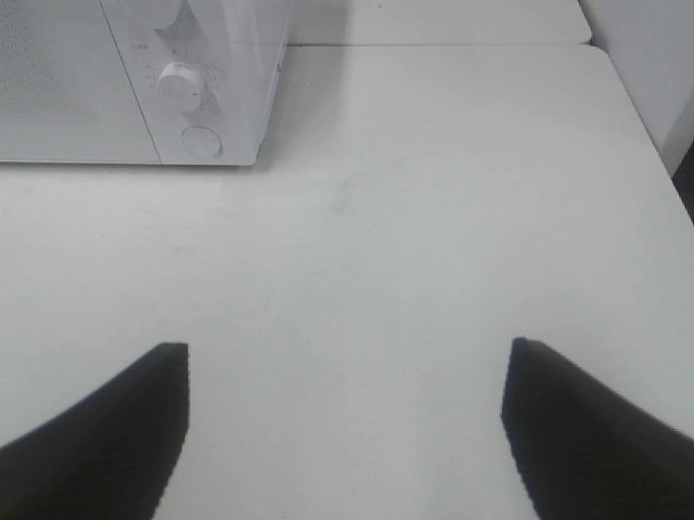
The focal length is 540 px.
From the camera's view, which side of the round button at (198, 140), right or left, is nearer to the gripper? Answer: Right
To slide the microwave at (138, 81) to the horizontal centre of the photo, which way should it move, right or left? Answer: Right
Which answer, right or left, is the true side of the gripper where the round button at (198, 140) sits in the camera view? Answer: Left
